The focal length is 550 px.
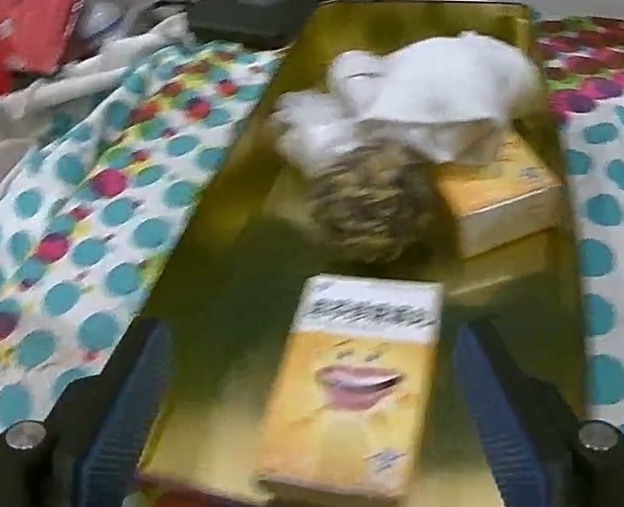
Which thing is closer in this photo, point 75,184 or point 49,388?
point 49,388

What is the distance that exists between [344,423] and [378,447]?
0.01m

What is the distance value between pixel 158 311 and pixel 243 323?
0.05 meters

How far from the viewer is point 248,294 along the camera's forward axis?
0.26m

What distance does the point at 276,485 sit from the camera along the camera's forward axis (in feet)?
0.55

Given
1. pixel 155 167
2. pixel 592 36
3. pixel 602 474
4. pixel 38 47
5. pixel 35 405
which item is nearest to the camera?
pixel 602 474

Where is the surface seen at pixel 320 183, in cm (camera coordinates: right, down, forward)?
(0.4, -3.1, 24.5)

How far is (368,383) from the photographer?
0.597 feet

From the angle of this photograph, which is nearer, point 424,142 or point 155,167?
point 424,142

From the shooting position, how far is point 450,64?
234 millimetres

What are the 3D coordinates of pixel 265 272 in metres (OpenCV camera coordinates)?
(-0.022, 0.010, 0.267)

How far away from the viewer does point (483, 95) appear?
0.743 feet

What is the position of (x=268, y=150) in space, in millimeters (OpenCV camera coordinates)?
(-24, -57, 301)

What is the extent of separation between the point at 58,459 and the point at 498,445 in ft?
0.24

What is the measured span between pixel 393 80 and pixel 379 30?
0.483 ft

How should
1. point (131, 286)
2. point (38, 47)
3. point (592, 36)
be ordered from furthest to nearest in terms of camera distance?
1. point (38, 47)
2. point (592, 36)
3. point (131, 286)

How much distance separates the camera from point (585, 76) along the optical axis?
355mm

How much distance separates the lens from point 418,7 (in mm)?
352

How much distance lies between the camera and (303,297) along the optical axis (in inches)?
10.00

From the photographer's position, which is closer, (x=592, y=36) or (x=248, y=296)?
(x=248, y=296)

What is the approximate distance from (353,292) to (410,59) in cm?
11.6

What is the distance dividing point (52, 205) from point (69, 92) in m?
0.11

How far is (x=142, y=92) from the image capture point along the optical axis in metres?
0.42
